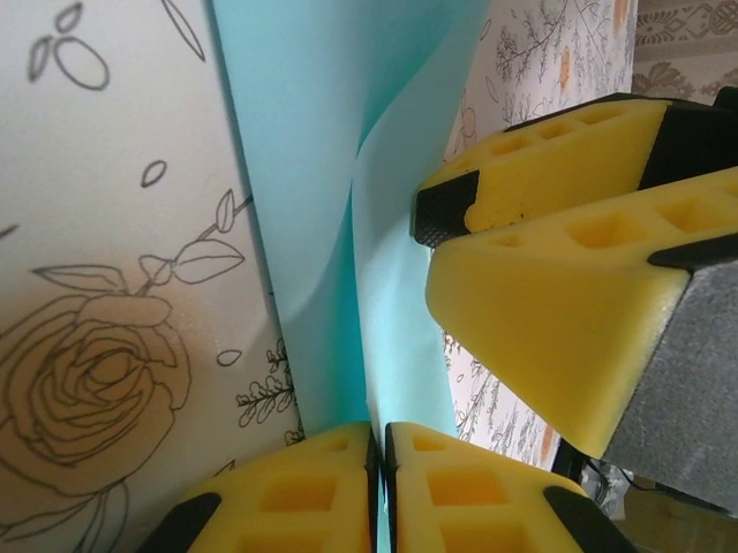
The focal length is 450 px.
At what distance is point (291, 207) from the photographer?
0.250 ft

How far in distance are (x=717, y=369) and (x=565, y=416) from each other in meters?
0.022

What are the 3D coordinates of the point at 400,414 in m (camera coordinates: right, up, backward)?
(0.007, -0.035, -0.116)

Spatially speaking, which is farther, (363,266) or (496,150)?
(496,150)

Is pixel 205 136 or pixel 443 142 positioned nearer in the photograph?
pixel 205 136

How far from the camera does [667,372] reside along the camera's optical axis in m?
0.064

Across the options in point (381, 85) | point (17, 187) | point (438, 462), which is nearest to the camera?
point (17, 187)

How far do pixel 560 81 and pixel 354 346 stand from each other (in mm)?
196

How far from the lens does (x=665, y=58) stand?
1.644 feet

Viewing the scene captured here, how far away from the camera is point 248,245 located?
2.82 inches

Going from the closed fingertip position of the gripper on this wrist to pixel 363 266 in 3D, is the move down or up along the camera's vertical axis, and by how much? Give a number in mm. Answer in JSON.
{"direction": "up", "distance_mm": 37}

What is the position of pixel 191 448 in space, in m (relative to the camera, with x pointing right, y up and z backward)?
(-0.027, -0.026, -0.068)

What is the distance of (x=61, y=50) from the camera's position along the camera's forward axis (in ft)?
0.154

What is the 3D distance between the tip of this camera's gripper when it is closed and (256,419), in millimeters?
29

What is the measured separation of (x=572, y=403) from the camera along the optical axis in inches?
2.75

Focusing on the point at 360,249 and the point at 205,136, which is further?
the point at 360,249

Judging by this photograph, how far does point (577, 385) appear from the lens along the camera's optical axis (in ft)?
0.224

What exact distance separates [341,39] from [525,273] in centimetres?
5.2

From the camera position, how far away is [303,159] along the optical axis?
7.7cm

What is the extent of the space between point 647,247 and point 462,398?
11.2 centimetres

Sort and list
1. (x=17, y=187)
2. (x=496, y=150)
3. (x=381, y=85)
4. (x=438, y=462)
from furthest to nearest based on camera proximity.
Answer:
(x=496, y=150) → (x=381, y=85) → (x=438, y=462) → (x=17, y=187)

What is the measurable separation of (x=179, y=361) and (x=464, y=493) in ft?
0.158

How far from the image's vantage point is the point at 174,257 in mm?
61

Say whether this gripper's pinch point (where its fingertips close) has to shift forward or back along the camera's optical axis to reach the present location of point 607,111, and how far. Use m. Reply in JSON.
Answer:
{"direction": "forward", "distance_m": 0.022}

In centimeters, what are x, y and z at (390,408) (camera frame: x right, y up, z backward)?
(0.4, -3.2, -11.1)

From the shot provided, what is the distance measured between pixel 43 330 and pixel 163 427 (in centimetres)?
2.2

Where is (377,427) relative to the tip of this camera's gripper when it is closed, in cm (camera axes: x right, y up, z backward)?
(-0.1, 0.2, -0.3)
